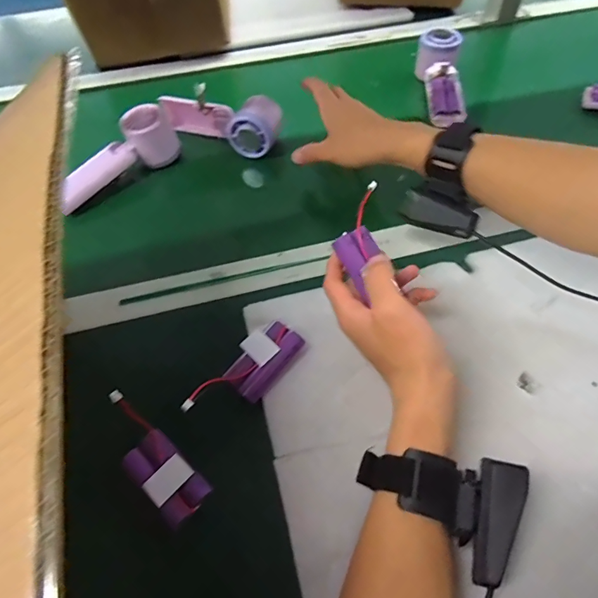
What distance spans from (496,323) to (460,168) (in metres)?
0.14

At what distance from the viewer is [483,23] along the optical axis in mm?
729

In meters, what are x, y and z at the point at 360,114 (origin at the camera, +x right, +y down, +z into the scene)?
(0.062, -0.187, 0.440)

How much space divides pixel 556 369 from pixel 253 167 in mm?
414

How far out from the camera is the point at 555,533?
0.945 feet

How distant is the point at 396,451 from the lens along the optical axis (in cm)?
26.8

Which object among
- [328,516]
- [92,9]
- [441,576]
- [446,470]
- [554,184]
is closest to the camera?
[441,576]

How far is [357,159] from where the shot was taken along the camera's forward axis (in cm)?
43.1

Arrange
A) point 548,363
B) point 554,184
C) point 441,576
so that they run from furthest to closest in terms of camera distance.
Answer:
point 548,363
point 554,184
point 441,576

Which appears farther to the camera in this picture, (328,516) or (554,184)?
(554,184)

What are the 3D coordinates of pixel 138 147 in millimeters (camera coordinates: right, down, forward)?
(-190, -179, 514)

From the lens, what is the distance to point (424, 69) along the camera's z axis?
2.003 ft

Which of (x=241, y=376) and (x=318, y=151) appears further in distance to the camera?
(x=318, y=151)

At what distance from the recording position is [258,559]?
45.7 cm

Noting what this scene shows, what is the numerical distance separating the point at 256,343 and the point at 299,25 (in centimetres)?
63.7

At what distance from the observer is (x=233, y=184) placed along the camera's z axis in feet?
1.88

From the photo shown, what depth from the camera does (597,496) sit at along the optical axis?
0.987 feet

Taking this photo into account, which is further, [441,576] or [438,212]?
[438,212]

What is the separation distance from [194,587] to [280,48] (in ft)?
2.42

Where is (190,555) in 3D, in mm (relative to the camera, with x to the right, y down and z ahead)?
(-104, 247, 417)

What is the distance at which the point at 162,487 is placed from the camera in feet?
0.99

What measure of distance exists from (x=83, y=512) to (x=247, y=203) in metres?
0.39

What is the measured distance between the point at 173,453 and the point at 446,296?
27.1 cm
